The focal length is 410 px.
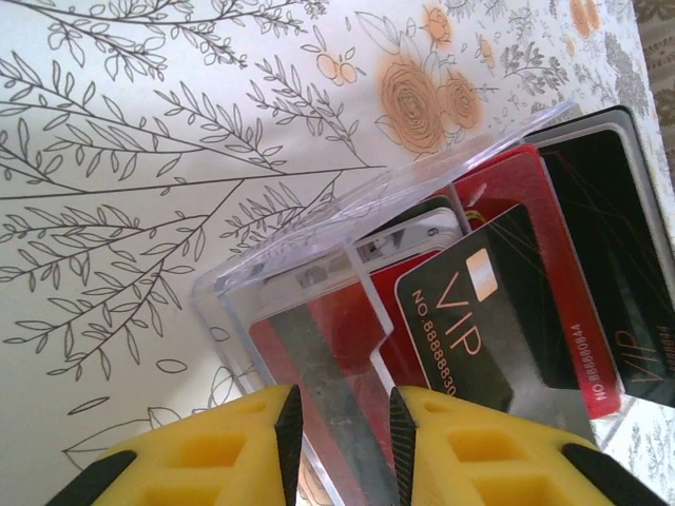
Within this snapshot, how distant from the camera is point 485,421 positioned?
7.1cm

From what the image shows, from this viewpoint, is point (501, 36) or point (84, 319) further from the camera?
point (501, 36)

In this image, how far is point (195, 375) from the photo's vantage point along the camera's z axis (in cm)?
10.6

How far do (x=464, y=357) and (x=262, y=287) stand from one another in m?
0.050

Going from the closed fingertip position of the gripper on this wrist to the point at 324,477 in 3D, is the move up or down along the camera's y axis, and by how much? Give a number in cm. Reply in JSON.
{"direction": "down", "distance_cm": 2.8}

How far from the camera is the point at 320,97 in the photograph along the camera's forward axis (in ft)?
0.482

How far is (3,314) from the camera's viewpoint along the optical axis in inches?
3.27

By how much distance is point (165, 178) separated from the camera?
0.354 feet

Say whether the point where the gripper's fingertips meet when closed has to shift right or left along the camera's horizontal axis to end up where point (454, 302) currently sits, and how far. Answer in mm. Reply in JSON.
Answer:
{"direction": "right", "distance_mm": 23}

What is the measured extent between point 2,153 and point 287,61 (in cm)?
8.8

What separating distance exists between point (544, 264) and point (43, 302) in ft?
0.404

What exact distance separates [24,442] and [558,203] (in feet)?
0.449

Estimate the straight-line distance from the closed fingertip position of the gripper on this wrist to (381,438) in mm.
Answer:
13

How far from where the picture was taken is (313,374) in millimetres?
97

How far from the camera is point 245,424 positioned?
71 millimetres

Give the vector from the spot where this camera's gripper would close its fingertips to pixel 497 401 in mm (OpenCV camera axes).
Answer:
(35, 0, 2)

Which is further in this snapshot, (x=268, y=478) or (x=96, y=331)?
(x=96, y=331)

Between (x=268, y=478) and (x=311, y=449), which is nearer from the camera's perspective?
(x=268, y=478)

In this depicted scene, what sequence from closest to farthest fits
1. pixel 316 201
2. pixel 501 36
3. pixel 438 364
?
pixel 438 364
pixel 316 201
pixel 501 36

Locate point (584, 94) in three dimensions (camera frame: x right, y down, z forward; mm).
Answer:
(200, -131, 334)

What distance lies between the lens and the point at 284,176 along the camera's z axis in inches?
5.20

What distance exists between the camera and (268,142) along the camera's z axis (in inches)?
5.12

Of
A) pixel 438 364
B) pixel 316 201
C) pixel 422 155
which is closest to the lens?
pixel 438 364

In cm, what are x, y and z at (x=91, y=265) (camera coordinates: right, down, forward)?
(-5.8, 0.3, 9.4)

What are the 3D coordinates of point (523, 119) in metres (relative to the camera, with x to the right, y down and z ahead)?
(0.113, -0.083, 0.253)

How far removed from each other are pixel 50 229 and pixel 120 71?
0.045 meters

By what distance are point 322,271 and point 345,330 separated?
0.014m
